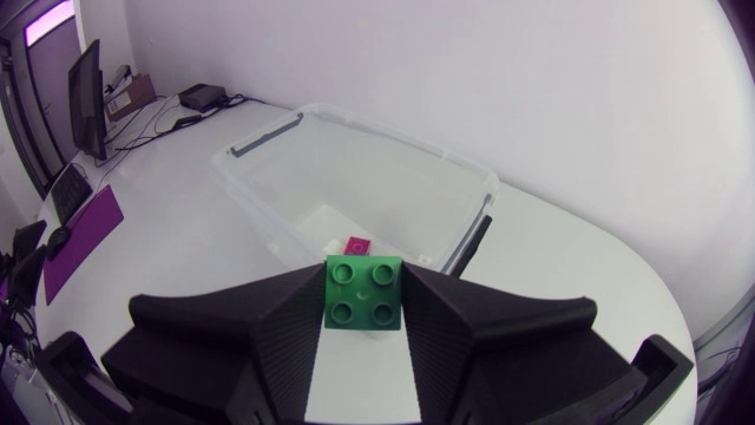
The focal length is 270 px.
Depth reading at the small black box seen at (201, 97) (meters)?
0.777 metres
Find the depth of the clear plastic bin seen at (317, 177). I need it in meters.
0.433 metres
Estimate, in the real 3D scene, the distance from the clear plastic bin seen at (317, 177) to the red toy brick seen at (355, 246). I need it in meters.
0.133 metres
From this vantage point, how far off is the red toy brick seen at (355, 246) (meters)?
0.376 metres
